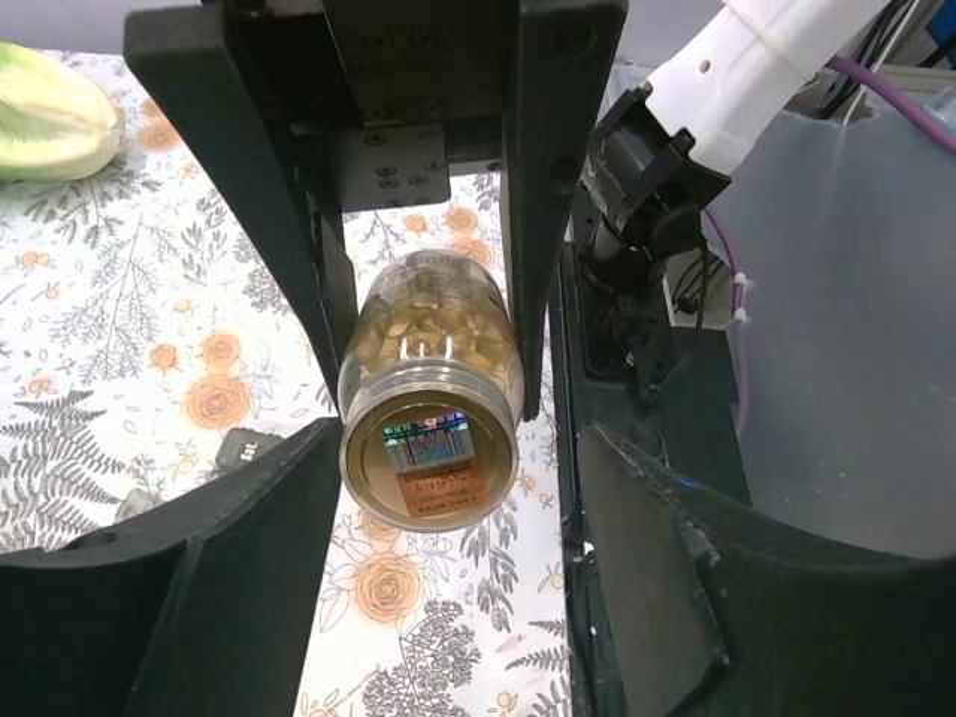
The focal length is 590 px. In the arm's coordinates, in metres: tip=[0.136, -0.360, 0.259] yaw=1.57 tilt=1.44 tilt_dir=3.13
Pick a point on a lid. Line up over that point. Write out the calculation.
Lid: at (429, 448)
Going straight down, the gripper lands at: (460, 434)
Error right in the image ~ -0.008 m
Error up in the image ~ -0.012 m
Image right, in the arm's axes = (cos(yaw), sin(yaw)) = (cos(1.57), sin(1.57)) = (0.001, 1.000)
Image up, in the arm's axes = (-sin(yaw), cos(yaw)) = (-1.000, 0.001)
Move = error right * image right + error up * image up = -0.008 * (0.001, 1.000) + (-0.012) * (-1.000, 0.001) = (0.012, -0.008) m
Goal = tip + move = (0.136, -0.360) + (0.012, -0.008) = (0.148, -0.368) m
Distance to move = sqrt(0.012**2 + (-0.008)**2) = 0.014 m
Lined up to begin with (within 0.02 m)? 0.014 < 0.02, so yes
